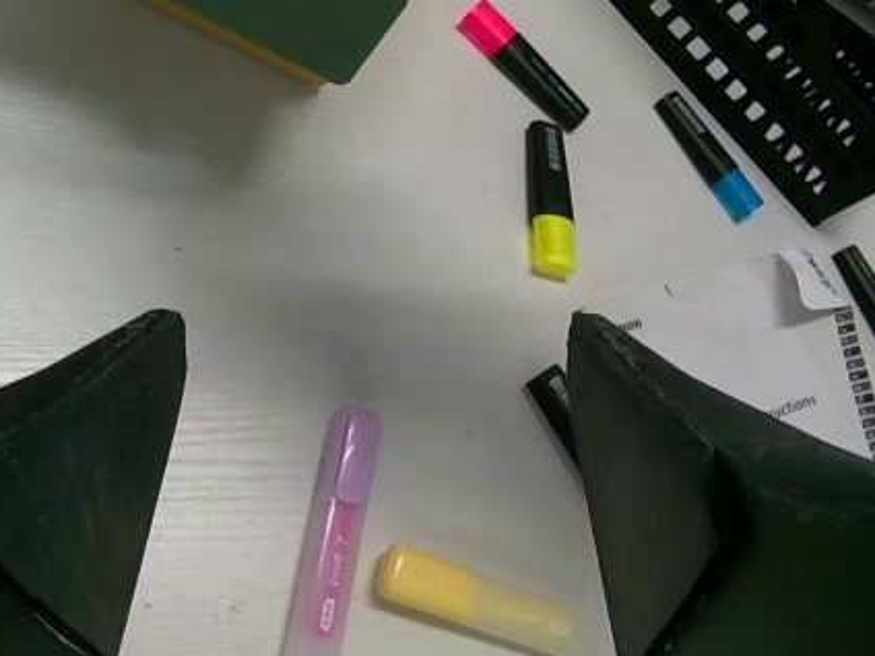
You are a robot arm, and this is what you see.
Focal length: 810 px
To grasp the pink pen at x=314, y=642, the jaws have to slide left.
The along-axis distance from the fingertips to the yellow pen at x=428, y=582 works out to 26 millimeters.
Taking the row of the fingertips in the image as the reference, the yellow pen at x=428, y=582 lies below it.
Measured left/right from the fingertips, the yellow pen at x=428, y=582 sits 17 millimeters right.
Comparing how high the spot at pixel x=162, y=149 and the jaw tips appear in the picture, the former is higher.
